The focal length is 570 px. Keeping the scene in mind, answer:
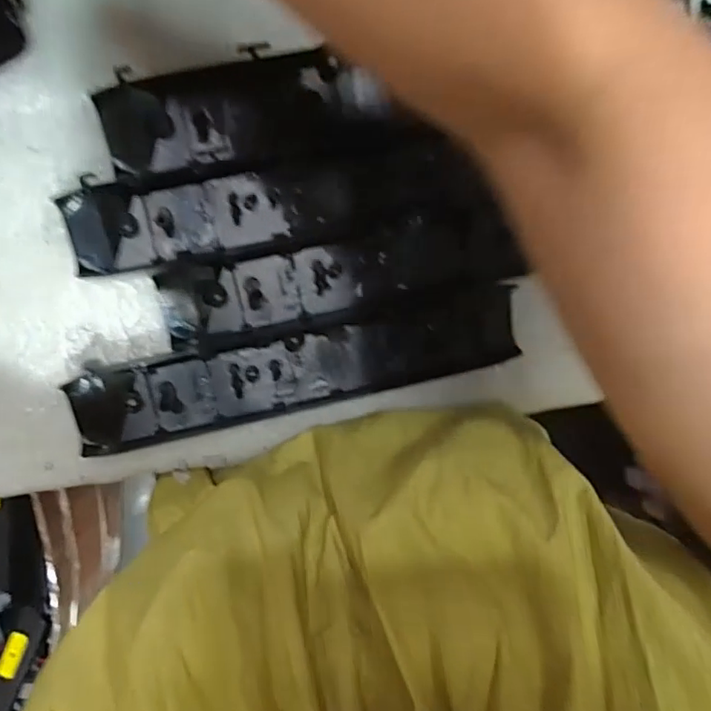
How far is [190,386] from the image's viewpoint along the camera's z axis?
1.118ft

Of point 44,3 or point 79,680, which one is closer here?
point 79,680

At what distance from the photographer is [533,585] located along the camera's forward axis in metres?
0.167

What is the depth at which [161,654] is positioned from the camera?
0.177 metres

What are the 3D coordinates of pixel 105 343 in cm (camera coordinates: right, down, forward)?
(-15.4, -0.7, 33.4)

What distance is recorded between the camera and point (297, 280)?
35.4cm

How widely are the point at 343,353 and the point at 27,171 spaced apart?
219mm

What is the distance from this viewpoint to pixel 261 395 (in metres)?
0.351

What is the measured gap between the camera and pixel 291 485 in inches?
10.05

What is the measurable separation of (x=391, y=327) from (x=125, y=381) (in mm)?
169

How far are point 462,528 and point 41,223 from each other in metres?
0.293

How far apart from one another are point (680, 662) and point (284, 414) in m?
0.249

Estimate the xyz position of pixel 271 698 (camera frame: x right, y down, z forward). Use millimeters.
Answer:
(-24, 98, 157)

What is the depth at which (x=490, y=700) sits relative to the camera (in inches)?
5.74

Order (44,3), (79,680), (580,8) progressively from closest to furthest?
(580,8) → (79,680) → (44,3)

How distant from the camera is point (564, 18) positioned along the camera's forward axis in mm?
170

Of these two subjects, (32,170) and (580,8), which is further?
(32,170)

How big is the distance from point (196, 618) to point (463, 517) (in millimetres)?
97

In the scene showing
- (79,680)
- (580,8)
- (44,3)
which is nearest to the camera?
(580,8)

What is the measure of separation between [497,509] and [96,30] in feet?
1.122

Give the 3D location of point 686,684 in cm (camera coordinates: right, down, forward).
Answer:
(7.6, 7.7, 13.8)

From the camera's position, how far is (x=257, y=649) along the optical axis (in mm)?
172

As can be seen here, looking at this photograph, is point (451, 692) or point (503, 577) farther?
point (503, 577)
